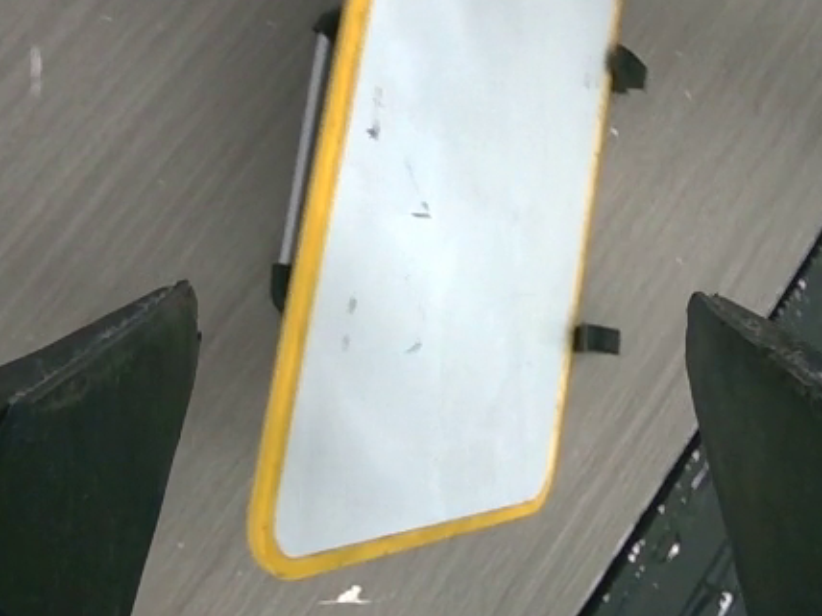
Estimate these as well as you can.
Question: How far ahead of your fingertips is the whiteboard seen at (415, 403), counting only the way the gripper faces (inches)?
Answer: 1.9 inches.

Question: How big is the sideways gap from the hand to the whiteboard seen at (415, 403), and which way (inches)?
Answer: 0.4 inches left.

